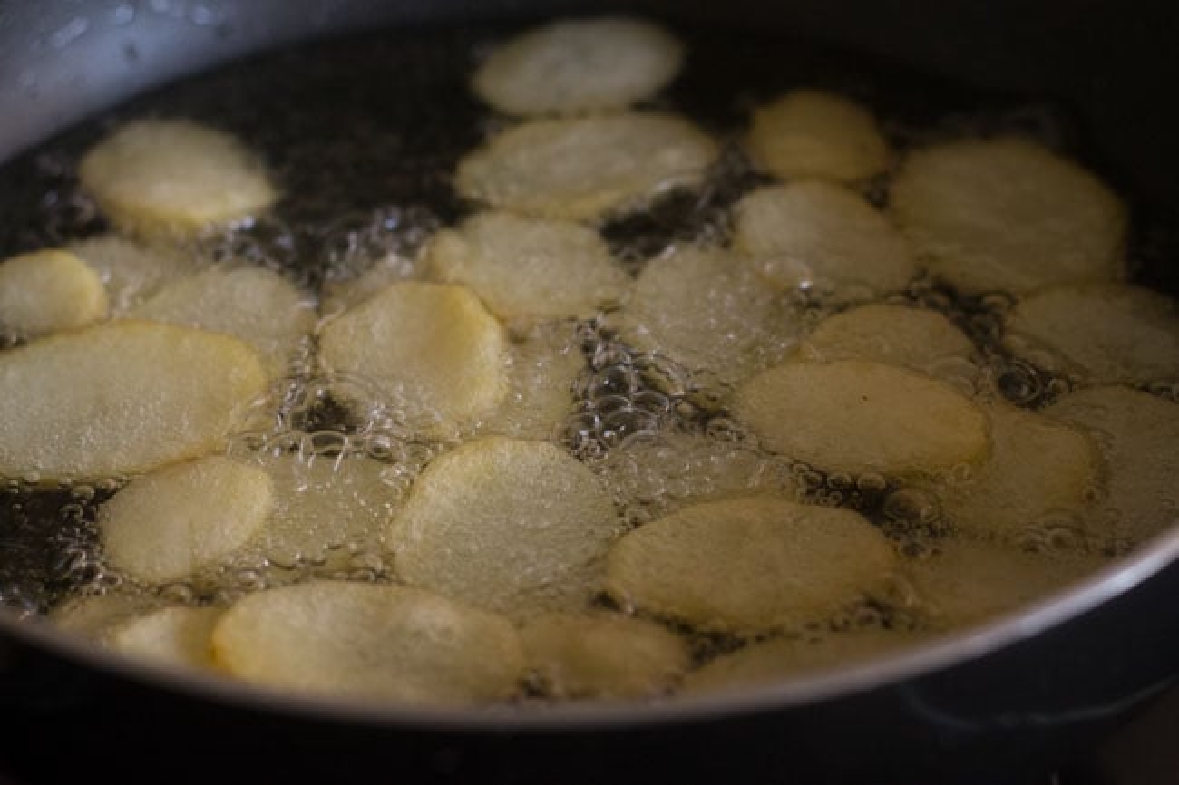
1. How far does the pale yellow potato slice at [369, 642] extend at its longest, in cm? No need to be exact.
6 cm.
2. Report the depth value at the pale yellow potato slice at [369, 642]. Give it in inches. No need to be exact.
16 in.
